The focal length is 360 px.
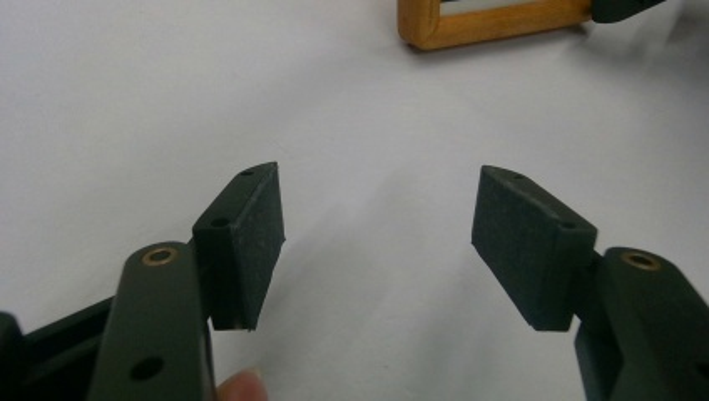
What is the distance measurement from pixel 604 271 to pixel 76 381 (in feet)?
0.317

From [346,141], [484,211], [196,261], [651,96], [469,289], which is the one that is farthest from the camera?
[651,96]

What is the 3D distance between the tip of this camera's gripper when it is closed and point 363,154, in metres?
0.047

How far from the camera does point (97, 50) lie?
164mm

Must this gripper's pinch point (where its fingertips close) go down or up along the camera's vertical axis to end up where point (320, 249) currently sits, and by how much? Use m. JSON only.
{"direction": "down", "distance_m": 0.022}

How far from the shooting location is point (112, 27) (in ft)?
0.564

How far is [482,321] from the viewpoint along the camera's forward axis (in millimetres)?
123

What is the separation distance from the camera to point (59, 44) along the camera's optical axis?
0.163m

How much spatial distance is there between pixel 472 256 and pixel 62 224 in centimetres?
14.5

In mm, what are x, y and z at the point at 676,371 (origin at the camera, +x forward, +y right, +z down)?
(48, 43, 23)

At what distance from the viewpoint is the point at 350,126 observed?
15.9cm

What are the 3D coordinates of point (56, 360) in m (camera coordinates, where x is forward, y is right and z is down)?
(0.060, -0.050, 0.027)

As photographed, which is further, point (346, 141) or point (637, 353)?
point (346, 141)

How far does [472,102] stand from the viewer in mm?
174

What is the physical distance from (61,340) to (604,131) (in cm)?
21.3

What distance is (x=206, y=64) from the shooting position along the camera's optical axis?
167 millimetres

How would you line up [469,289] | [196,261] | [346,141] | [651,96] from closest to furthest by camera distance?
[196,261] < [469,289] < [346,141] < [651,96]

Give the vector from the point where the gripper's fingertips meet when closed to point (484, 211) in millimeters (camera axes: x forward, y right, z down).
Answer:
(-7, 31, 8)

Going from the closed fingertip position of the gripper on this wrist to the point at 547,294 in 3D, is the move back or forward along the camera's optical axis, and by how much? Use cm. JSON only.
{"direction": "back", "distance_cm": 3.0}

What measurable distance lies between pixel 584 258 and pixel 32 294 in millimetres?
154

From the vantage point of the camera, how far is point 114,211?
0.128 metres

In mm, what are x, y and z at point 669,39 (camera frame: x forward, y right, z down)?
(215, 187, -96)

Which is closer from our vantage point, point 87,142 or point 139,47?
point 87,142

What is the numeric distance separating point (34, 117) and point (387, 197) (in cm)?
14.4

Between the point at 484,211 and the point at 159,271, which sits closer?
the point at 159,271

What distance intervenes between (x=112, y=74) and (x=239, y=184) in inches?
4.54

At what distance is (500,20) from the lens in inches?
7.16
